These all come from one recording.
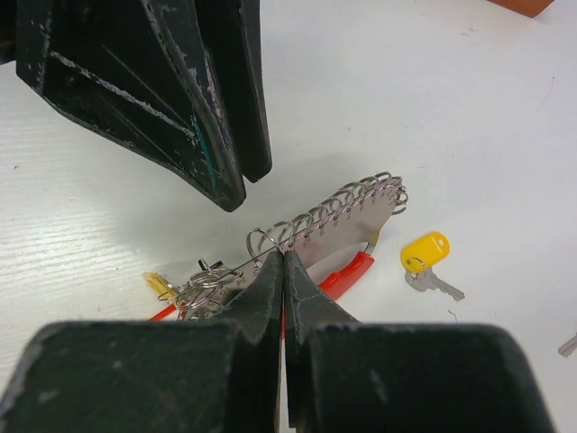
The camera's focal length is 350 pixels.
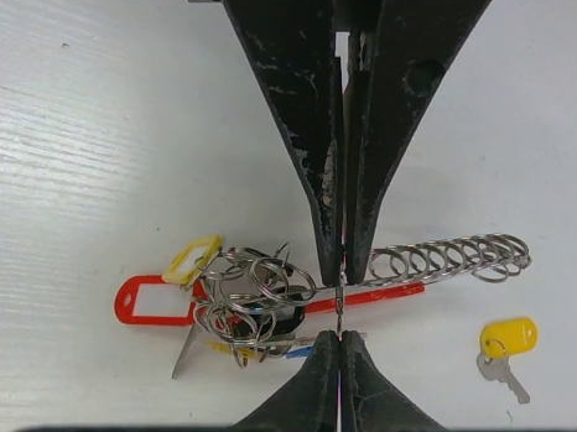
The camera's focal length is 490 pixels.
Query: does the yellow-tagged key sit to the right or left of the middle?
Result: Right
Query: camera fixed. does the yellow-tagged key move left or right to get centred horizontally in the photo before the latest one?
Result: Left
